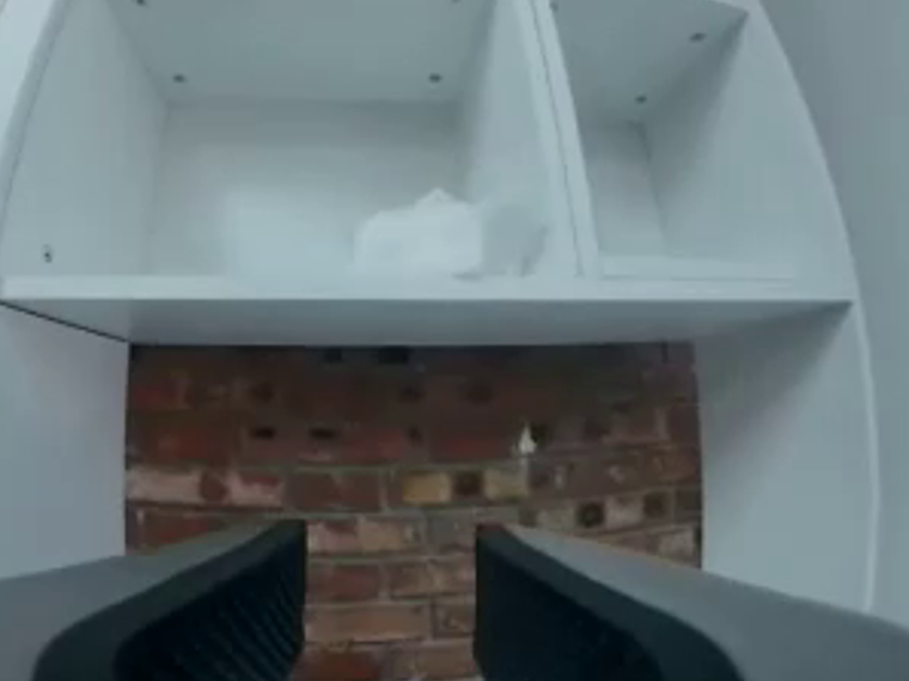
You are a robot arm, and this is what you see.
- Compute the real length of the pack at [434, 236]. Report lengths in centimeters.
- ~12.5 centimeters
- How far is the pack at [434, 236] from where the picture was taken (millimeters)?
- ~293 millimeters
